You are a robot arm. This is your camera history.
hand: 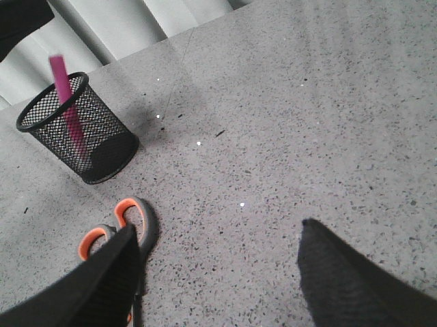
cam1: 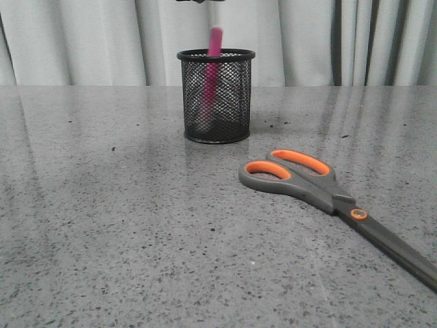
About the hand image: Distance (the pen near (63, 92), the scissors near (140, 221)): 0.158 m
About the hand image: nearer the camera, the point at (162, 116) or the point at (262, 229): the point at (262, 229)
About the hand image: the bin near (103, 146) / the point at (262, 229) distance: 0.217 m
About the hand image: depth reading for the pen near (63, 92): 0.347 m
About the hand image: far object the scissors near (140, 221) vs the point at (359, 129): the scissors near (140, 221)
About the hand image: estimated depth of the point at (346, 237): 0.210 m
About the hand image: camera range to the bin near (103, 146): 0.372 m
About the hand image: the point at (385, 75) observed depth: 0.292 m
